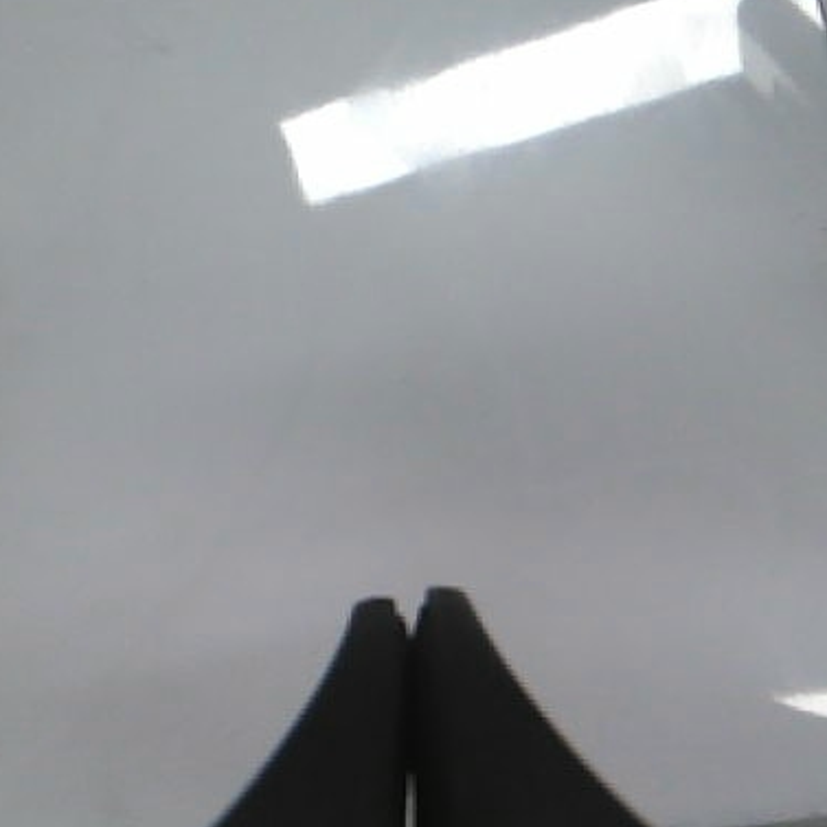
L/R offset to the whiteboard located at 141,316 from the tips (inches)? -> left 2.4in
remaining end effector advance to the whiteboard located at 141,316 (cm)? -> 13.6cm
